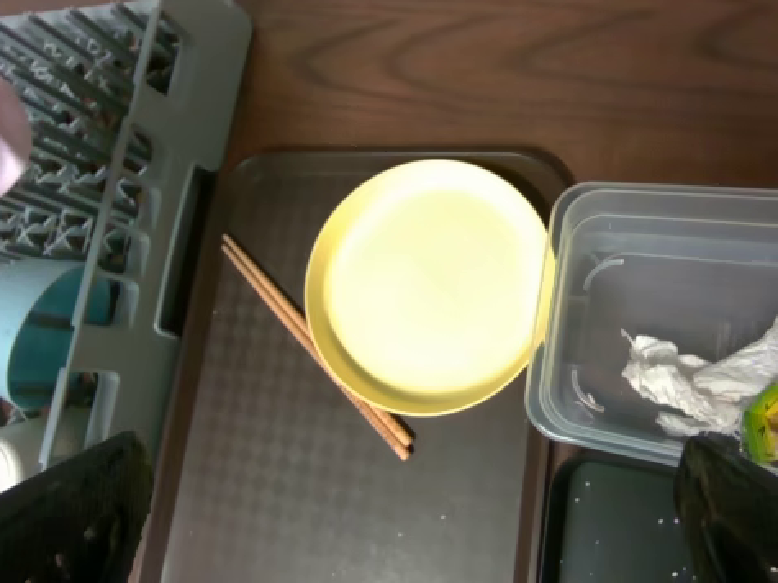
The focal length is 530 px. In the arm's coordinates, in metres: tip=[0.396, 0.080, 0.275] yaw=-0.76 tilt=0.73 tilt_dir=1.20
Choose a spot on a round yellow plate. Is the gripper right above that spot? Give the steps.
Round yellow plate: pixel (423, 277)
Going straight down, the gripper lands at: (542, 433)
Offset right in the image: about -0.081 m
Offset up in the image: about 0.112 m
Image right, in the arm's axes = (cos(yaw), sin(yaw)) = (cos(-0.76), sin(-0.76)) = (0.725, -0.689)
Image up, in the arm's axes = (-sin(yaw), cos(yaw)) = (0.689, 0.725)
Move = offset right * image right + offset up * image up = -0.081 * (0.725, -0.689) + 0.112 * (0.689, 0.725) = (0.018, 0.137) m
New position = tip + move = (0.396, 0.080) + (0.018, 0.137) = (0.414, 0.217) m
Distance to move = sqrt(0.018^2 + 0.137^2) = 0.138 m
Lined up (within 0.02 m)? 0.138 >= 0.02, so no
